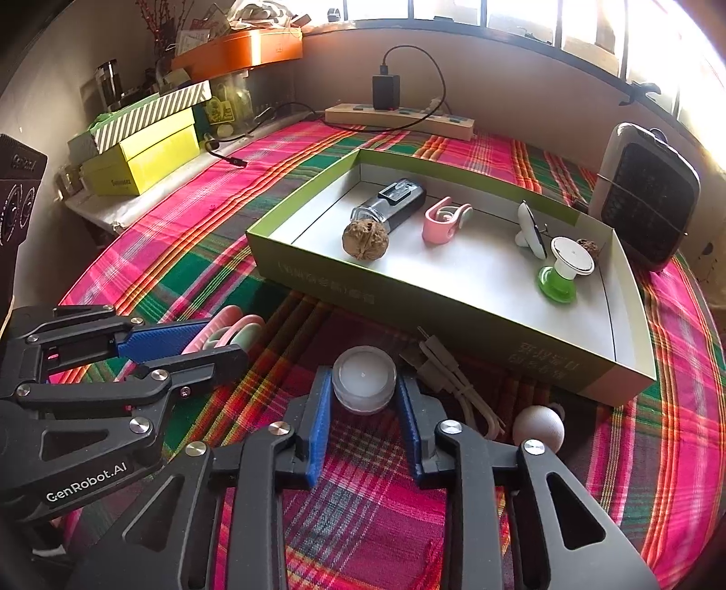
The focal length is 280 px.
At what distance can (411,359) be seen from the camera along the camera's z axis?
0.445 ft

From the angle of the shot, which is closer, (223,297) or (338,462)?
(338,462)

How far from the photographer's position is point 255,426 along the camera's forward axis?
114mm

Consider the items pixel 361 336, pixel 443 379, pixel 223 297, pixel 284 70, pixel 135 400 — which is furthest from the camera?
pixel 284 70

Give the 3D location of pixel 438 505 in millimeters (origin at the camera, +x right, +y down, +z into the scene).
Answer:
(32, 83, 91)

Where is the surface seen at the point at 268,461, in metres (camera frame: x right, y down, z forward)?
(-0.024, 0.042, 0.063)

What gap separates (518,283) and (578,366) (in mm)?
79

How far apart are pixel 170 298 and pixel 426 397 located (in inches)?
7.08

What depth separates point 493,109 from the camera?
0.381 m

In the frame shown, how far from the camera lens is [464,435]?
7.3cm

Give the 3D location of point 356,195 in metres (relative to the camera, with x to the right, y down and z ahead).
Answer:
(-0.003, -0.096, 0.232)

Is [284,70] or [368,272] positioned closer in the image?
[368,272]

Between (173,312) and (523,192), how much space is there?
277 millimetres

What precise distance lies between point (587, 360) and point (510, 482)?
0.072 m

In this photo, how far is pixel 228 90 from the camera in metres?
0.367

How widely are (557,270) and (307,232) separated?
0.581ft

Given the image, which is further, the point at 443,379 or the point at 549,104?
the point at 549,104

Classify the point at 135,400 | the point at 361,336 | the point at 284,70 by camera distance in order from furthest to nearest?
1. the point at 284,70
2. the point at 361,336
3. the point at 135,400

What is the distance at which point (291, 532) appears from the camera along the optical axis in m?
0.085

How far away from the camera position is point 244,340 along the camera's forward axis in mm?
130

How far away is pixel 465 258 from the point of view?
180 mm

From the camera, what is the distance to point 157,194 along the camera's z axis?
0.297 metres

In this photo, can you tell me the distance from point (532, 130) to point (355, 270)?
1.670 feet
